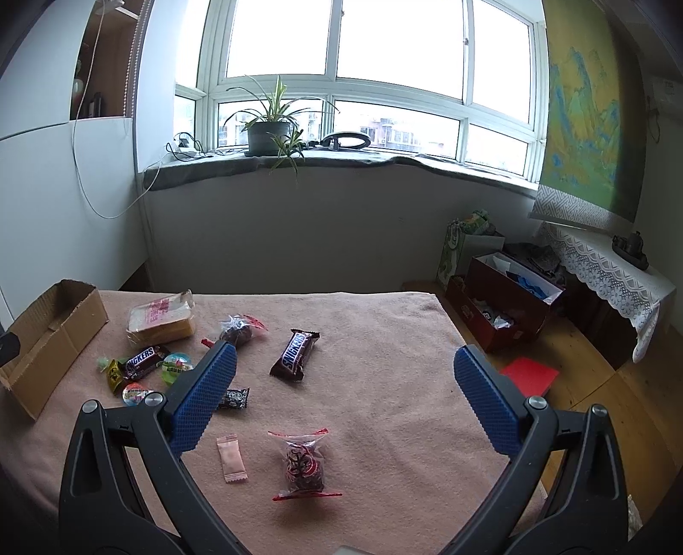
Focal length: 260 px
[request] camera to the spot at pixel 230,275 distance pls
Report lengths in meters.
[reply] around 0.863m
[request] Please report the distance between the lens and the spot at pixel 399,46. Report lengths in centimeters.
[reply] around 116.2cm
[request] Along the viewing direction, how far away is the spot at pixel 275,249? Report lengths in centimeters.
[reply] around 84.5cm
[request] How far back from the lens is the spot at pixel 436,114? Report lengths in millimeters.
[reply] around 1375mm
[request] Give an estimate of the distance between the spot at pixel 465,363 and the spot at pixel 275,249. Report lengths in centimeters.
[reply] around 80.5cm
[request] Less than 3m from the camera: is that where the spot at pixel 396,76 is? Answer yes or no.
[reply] yes
